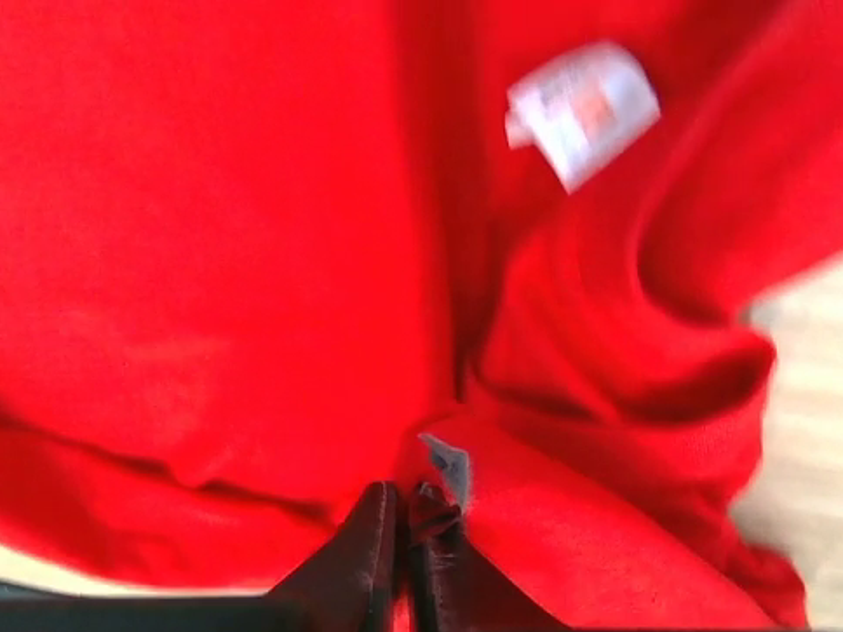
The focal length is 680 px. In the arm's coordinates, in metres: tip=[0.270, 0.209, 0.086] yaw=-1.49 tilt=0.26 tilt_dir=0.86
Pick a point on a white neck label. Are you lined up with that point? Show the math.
White neck label: pixel (580, 114)
Spot straight below the gripper: (448, 342)
Gap right in the picture ~ 0.027 m
Gap up in the picture ~ 0.066 m
Picture right, in the arm's axes = (cos(yaw), sin(yaw)) = (cos(-1.49), sin(-1.49)) = (0.081, -0.997)
Picture up, in the arm's axes = (-sin(yaw), cos(yaw)) = (0.997, 0.081)
Move = gap right * picture right + gap up * picture up = 0.027 * (0.081, -0.997) + 0.066 * (0.997, 0.081) = (0.068, -0.022) m
Target = tip + move = (0.270, 0.209) + (0.068, -0.022) = (0.338, 0.187) m
Distance to move = sqrt(0.068**2 + (-0.022)**2) = 0.071 m
Lined up (within 0.02 m)? 0.071 >= 0.02, so no
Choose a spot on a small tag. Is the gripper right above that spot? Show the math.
Small tag: pixel (446, 467)
Spot straight below the gripper: (448, 342)
Gap right in the picture ~ 0.010 m
Gap up in the picture ~ 0.018 m, after correcting for the viewing angle (in raw pixels, the point is below the landing spot)
Picture right, in the arm's axes = (cos(yaw), sin(yaw)) = (cos(-1.49), sin(-1.49)) = (0.081, -0.997)
Picture up, in the arm's axes = (-sin(yaw), cos(yaw)) = (0.997, 0.081)
Move = gap right * picture right + gap up * picture up = 0.010 * (0.081, -0.997) + 0.018 * (0.997, 0.081) = (0.019, -0.009) m
Target = tip + move = (0.270, 0.209) + (0.019, -0.009) = (0.289, 0.200) m
Distance to move = sqrt(0.019**2 + (-0.009)**2) = 0.021 m
Lined up (within 0.02 m)? 0.021 >= 0.02, so no
